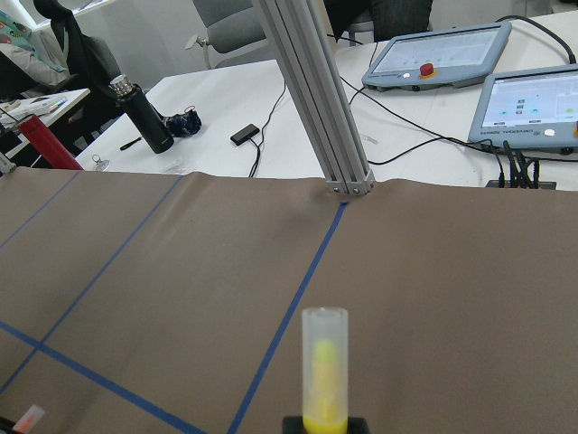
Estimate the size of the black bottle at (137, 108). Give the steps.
Physical span ≈ 23.2 cm
Edge pixels: (116, 77), (166, 149)
Span in pixels = sqrt((166 - 116)^2 + (149 - 77)^2) = 88 px
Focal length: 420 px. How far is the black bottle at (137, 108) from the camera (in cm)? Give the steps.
Distance from the camera = focal length * physical span / span in pixels = 420 * 23.2 / 88 = 110.7 cm
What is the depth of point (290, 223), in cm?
63.6
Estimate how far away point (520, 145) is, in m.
0.680
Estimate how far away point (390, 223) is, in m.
0.559
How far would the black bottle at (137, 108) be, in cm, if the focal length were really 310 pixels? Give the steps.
Distance from the camera = focal length * physical span / span in pixels = 310 * 23.2 / 88 = 81.7 cm
